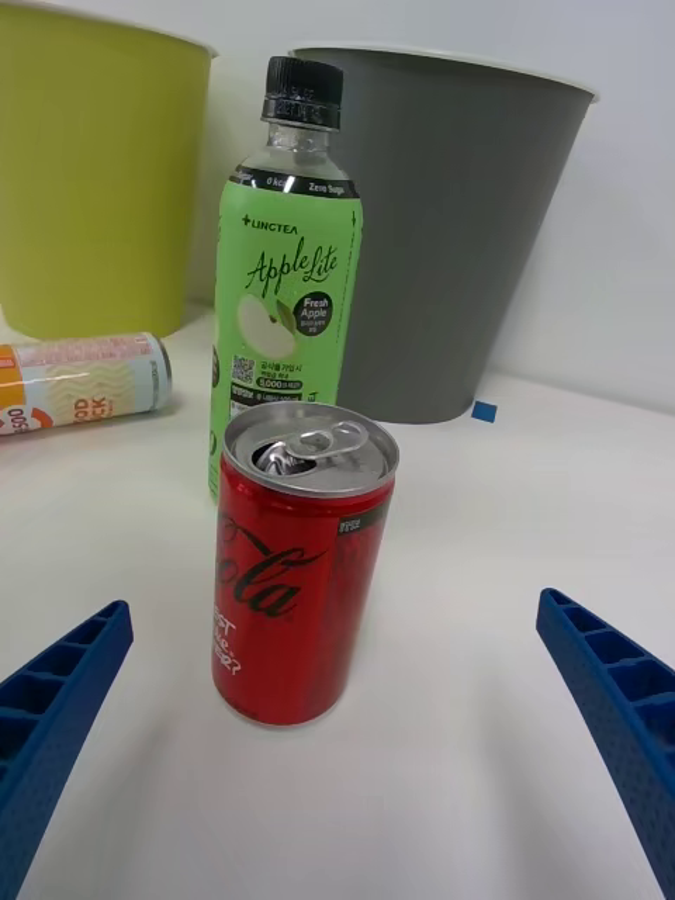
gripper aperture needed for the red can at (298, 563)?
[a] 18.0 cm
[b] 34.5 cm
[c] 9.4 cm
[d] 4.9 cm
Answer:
[d] 4.9 cm
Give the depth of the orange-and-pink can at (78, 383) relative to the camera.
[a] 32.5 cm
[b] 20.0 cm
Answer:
[a] 32.5 cm
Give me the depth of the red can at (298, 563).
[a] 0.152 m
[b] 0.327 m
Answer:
[a] 0.152 m
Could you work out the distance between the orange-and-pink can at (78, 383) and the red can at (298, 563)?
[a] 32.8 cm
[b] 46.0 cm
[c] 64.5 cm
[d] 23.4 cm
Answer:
[d] 23.4 cm
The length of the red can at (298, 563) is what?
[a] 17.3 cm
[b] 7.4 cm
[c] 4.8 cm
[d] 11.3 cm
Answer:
[d] 11.3 cm
